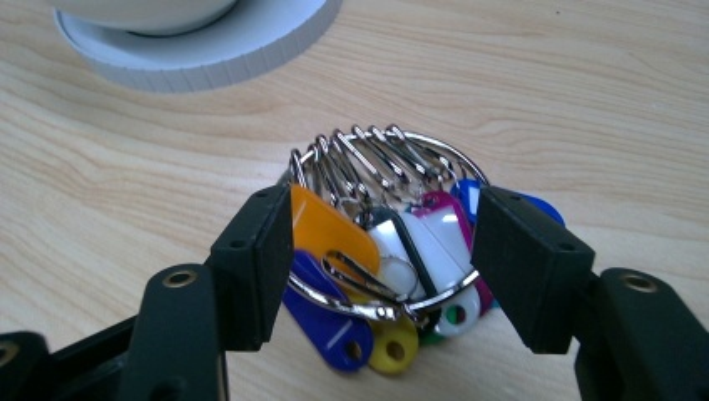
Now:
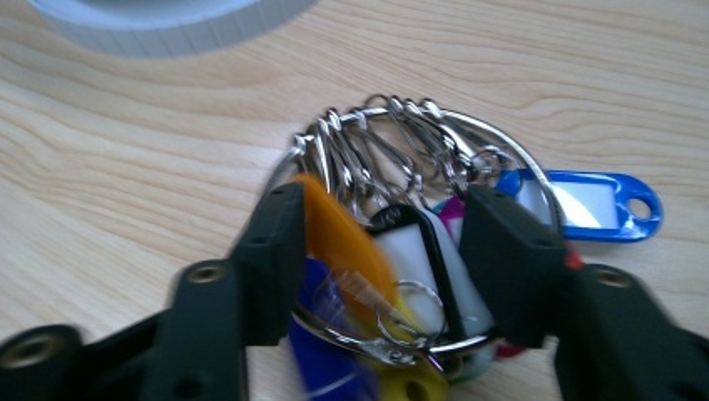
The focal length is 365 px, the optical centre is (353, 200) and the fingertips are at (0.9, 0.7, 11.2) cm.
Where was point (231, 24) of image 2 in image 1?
[241, 64]
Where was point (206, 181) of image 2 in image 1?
[223, 189]
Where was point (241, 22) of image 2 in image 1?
[249, 63]
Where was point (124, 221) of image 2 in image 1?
[156, 221]
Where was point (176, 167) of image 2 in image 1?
[198, 179]
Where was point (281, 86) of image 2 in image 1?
[282, 113]
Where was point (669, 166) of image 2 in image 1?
[588, 171]
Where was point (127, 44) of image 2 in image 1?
[157, 81]
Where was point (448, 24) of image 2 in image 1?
[417, 63]
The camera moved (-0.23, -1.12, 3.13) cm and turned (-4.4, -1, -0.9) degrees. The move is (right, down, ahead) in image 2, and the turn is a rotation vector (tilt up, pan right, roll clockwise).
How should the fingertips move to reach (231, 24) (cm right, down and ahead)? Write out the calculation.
Same point in image 1: (241, 64)
Lens distortion: small
Corrected for the turn = (241, 64) rotated by (4.4, 1, 0.9) degrees = (247, 30)
Shift in x = 247 - 231 = 16 px
Pixels from centre = 247 - 353 = -106 px
Depth = (focal length * move right - pixels from centre * move ahead) / shift = (365 * (-0.23) - (-106) * 3.13) / 16 = (-83.95 - (-331.78)) / 16 = 247.83 / 16 = 15.5 cm
Right of the camera = (x - centre x) * depth / focal length = (231 - 353) * 15.5 / 365 = -5.2 cm
Down from the camera = (y - centre y) * depth / focal length = (24 - 200) * 15.5 / 365 = -7.5 cm
Offset = (right, down, depth) - fingertips = (-5.2, -7.5, 15.5) - (0.9, 0.7, 11.2) = (-6.1, -8.2, 4.3) cm
If I closed now, would that point be between the fingertips? no
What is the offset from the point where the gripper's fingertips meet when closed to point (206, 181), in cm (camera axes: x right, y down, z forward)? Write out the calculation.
Same point in image 1: (223, 189)
Lens distortion: small
Corrected for the turn = (223, 189) rotated by (4.4, 1, 0.9) degrees = (230, 159)
Shift in x = 230 - 206 = 24 px
Pixels from centre = 230 - 353 = -123 px
Depth = (focal length * move right - pixels from centre * move ahead) / shift = (365 * (-0.23) - (-123) * 3.13) / 24 = (-83.95 - (-384.99)) / 24 = 301.04 / 24 = 12.5 cm
Right of the camera = (x - centre x) * depth / focal length = (206 - 353) * 12.5 / 365 = -5.0 cm
Down from the camera = (y - centre y) * depth / focal length = (181 - 200) * 12.5 / 365 = -0.7 cm
Offset = (right, down, depth) - fingertips = (-5.0, -0.7, 12.5) - (0.9, 0.7, 11.2) = (-5.9, -1.4, 1.3) cm
If I closed now, would that point be between the fingertips? no
